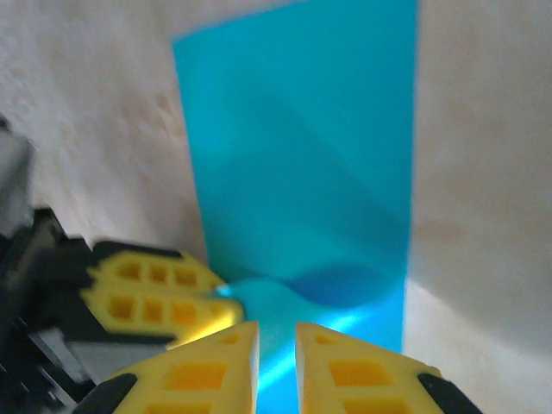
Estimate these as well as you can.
range the paper near 302,164 to the spot at pixel 362,258 (millimeters): 38
the spot at pixel 62,169 to the spot at pixel 450,374 dist (millimeters): 290
the paper near 302,164 camera depth (millimeters): 119
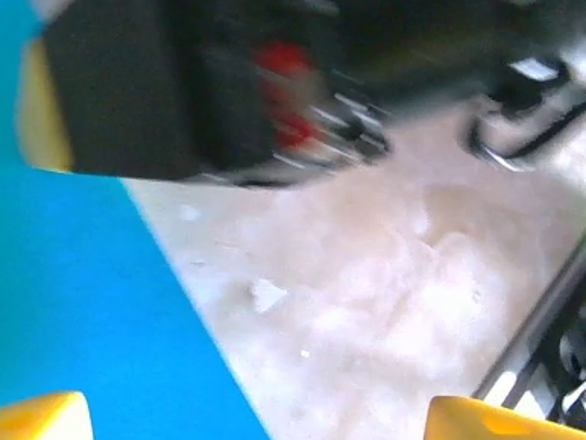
range the spot at pixel 454,214 to the spot at pixel 409,25 (millimeters): 185
the spot at pixel 325,276 to the spot at pixel 43,279 dist (millimeters): 110
the spot at pixel 400,217 camera depth (millimeters): 273
